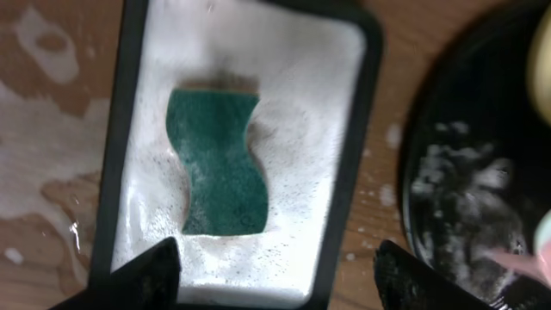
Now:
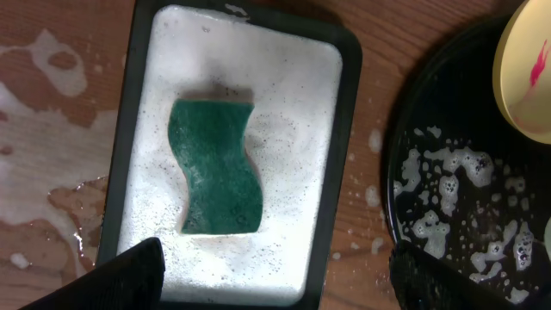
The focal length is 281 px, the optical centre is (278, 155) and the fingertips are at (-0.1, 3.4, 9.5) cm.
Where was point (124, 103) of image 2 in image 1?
[117, 92]
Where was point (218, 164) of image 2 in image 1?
[220, 162]
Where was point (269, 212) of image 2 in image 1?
[276, 208]
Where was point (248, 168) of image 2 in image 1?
[252, 165]
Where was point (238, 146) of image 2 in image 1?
[241, 142]
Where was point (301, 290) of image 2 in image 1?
[309, 292]
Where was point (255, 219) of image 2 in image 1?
[260, 219]
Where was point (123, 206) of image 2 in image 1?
[118, 203]
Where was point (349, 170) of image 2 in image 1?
[363, 167]
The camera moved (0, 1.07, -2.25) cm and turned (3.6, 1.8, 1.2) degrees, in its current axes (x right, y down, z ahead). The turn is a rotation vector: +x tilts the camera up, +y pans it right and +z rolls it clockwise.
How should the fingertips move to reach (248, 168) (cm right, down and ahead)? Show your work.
Match in image 1: (252, 165)
Lens distortion: small
Without the rotation = (252, 165) rotated by (-3.6, -1.8, -1.2) degrees = (243, 183)
Shift in y = 183 − 168 = 15 px
Pixels from centre = 183 − 155 = 28 px
Depth = (focal length × move down − pixels from centre × move ahead) / shift = (281 × 1.07 − 28 × (-2.25)) / 15 = (300.67 − (-63)) / 15 = 363.67 / 15 = 24.2 cm
Right of the camera = (x − centre x) × depth / focal length = (248 − 278) × 24.2 / 281 = -2.6 cm
Down from the camera = (y − centre y) × depth / focal length = (168 − 155) × 24.2 / 281 = 1.1 cm
From the fingertips = (right, down, depth) − fingertips = (-2.6, 1.1, 24.2) − (-0.1, 3.4, 9.5) = (-2.5, -2.3, 14.7) cm
Between the fingers? no
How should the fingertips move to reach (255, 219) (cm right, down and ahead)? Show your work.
Match in image 1: (260, 219)
Lens distortion: small
Without the rotation = (260, 219) rotated by (-3.6, -1.8, -1.2) degrees = (252, 239)
Shift in y = 239 − 219 = 20 px
Pixels from centre = 239 − 155 = 84 px
Depth = (focal length × move down − pixels from centre × move ahead) / shift = (281 × 1.07 − 84 × (-2.25)) / 20 = (300.67 − (-189)) / 20 = 489.67 / 20 = 24.5 cm
Right of the camera = (x − centre x) × depth / focal length = (255 − 278) × 24.5 / 281 = -2.0 cm
Down from the camera = (y − centre y) × depth / focal length = (219 − 155) × 24.5 / 281 = 5.6 cm
From the fingertips = (right, down, depth) − fingertips = (-2.0, 5.6, 24.5) − (-0.1, 3.4, 9.5) = (-1.9, 2.2, 15.0) cm
Between the fingers? no
